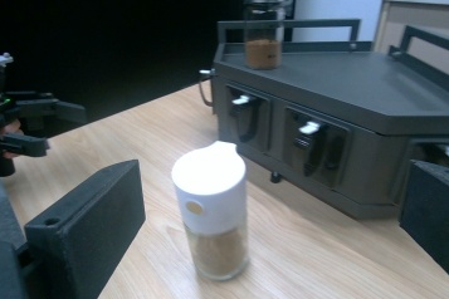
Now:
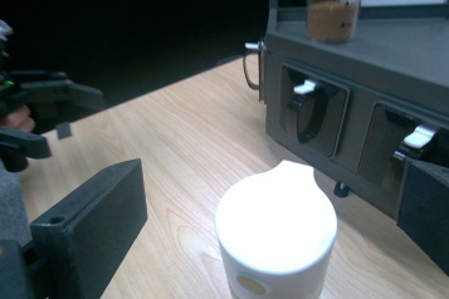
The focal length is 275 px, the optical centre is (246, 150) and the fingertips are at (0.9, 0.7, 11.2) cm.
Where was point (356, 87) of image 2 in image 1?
[274, 98]
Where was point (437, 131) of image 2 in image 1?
[321, 124]
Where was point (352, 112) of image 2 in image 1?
[274, 116]
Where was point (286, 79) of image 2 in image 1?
[229, 95]
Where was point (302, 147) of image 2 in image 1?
[243, 146]
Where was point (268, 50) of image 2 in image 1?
[216, 74]
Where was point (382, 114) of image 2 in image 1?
[290, 116]
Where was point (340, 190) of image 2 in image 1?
[274, 177]
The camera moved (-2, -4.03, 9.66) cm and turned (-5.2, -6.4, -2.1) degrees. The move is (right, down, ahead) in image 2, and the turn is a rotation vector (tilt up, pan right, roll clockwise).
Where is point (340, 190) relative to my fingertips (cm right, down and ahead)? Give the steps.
In image 1: (274, 177)
Lens distortion: small
Corrected for the turn = (274, 177) rotated by (5.2, 6.4, 2.1) degrees = (305, 154)
Shift in y = 154 - 190 = -36 px
Pixels from centre = 154 - 150 = 4 px
Depth = (focal length · move down - pixels from centre · move ahead) / shift = (275 · (-4.03) - 4 · 9.66) / (-36) = (-1108.25 - 38.64) / (-36) = -1146.89 / (-36) = 31.9 cm
Right of the camera = (x - centre x) · depth / focal length = (340 - 246) · 31.9 / 275 = 10.9 cm
Down from the camera = (y - centre y) · depth / focal length = (190 - 150) · 31.9 / 275 = 4.6 cm
From the fingertips = (right, down, depth) - fingertips = (10.9, 4.6, 31.9) - (0.9, 0.7, 11.2) = (10.0, 3.9, 20.7) cm
Is that point where the fingertips would close? no
